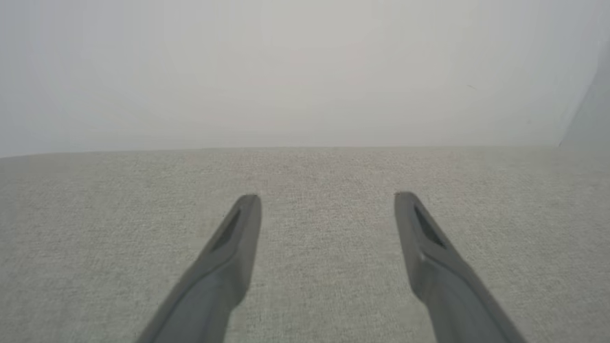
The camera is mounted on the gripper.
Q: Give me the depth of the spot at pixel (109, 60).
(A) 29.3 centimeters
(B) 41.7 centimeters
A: B
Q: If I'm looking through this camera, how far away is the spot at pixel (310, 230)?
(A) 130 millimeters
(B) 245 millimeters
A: B
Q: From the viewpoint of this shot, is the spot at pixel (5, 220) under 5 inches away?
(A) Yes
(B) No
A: B
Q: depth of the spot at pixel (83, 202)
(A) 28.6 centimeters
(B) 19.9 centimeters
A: A
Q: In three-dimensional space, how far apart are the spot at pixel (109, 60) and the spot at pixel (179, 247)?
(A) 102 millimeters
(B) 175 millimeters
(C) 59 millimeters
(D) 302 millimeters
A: D
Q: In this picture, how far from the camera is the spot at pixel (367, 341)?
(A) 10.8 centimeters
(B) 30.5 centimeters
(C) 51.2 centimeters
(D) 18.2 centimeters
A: D
